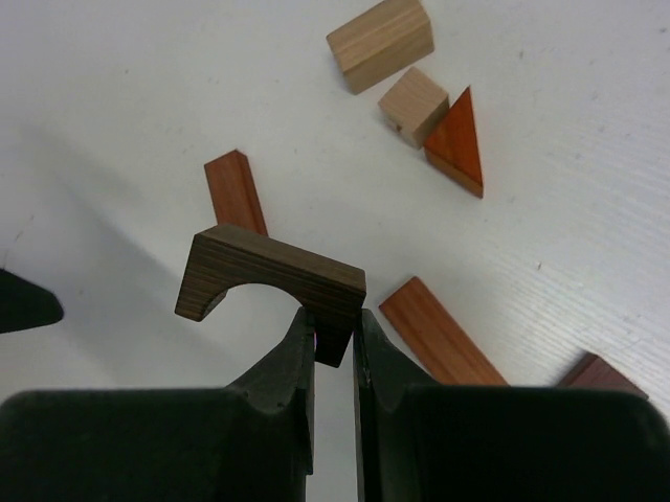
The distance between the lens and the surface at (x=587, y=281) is 0.221 m.
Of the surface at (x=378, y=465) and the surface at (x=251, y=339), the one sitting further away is the surface at (x=251, y=339).
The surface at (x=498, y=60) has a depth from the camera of 0.251 m.
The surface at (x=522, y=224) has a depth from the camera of 0.235 m.
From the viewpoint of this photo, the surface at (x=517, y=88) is 0.245 m away.
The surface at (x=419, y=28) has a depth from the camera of 0.241 m.
